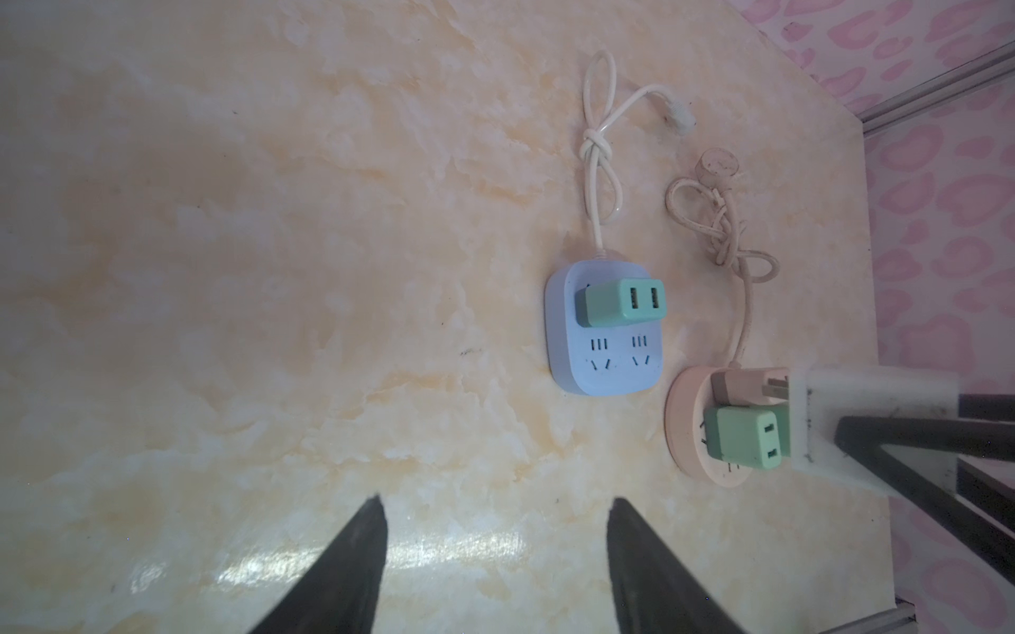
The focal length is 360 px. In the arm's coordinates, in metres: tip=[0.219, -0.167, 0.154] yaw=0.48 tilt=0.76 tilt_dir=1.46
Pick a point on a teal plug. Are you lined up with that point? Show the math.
Teal plug: at (629, 300)
Where the gripper would land if it went straight down: (388, 433)
Gap right in the image ≈ 0.130 m
Gap up in the image ≈ 0.077 m
Image right, in the arm's axes = (cos(yaw), sin(yaw)) = (cos(0.48), sin(0.48)) = (0.887, 0.462)
Image up, in the arm's axes = (-sin(yaw), cos(yaw)) = (-0.462, 0.887)
Move = gap right × image right + gap up × image up = 0.130 × (0.887, 0.462) + 0.077 × (-0.462, 0.887) = (0.080, 0.128) m
Target = tip + move = (0.219, -0.167) + (0.080, 0.128) = (0.299, -0.039) m
Length of the move = √(0.080² + 0.128²) = 0.151 m
Lined up (within 0.02 m)? 0.151 ≥ 0.02, so no
